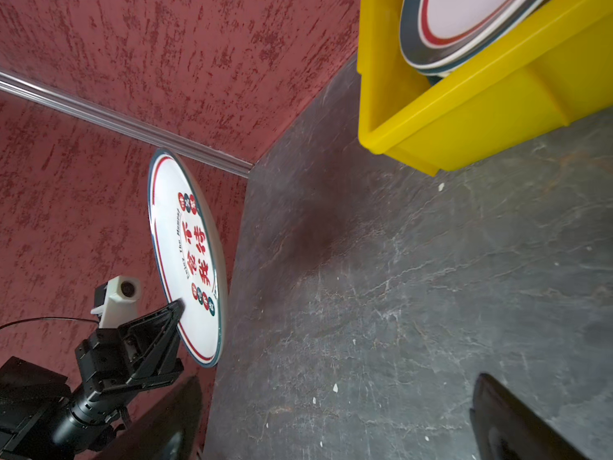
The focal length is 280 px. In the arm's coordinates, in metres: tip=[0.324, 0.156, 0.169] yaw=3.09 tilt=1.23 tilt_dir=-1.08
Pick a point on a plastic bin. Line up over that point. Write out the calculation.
Plastic bin: pixel (596, 49)
Where the gripper would land: (531, 387)
Error right in the image ≈ 0.095 m
Error up in the image ≈ 0.131 m
Image right, in the arm's axes = (cos(yaw), sin(yaw)) = (cos(3.09), sin(3.09)) = (-0.999, 0.052)
Image up, in the arm's axes = (-sin(yaw), cos(yaw)) = (-0.052, -0.999)
Move = error right * image right + error up * image up = 0.095 * (-0.999, 0.052) + 0.131 * (-0.052, -0.999) = (-0.102, -0.126) m
New position = tip + move = (0.324, 0.156) + (-0.102, -0.126) = (0.222, 0.030) m
Length of the move = sqrt((-0.102)^2 + (-0.126)^2) = 0.162 m
Lined up to begin with (within 0.02 m)? 0.162 >= 0.02, so no
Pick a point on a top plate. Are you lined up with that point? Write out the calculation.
Top plate: pixel (188, 247)
Where the gripper would land: (531, 387)
Error right in the image ≈ -0.224 m
Error up in the image ≈ 0.128 m
Image right, in the arm's axes = (cos(yaw), sin(yaw)) = (cos(3.09), sin(3.09)) = (-0.999, 0.052)
Image up, in the arm's axes = (-sin(yaw), cos(yaw)) = (-0.052, -0.999)
Move = error right * image right + error up * image up = -0.224 * (-0.999, 0.052) + 0.128 * (-0.052, -0.999) = (0.217, -0.140) m
New position = tip + move = (0.324, 0.156) + (0.217, -0.140) = (0.541, 0.016) m
Length of the move = sqrt(0.217^2 + (-0.140)^2) = 0.258 m
Lined up (within 0.02 m)? 0.258 >= 0.02, so no
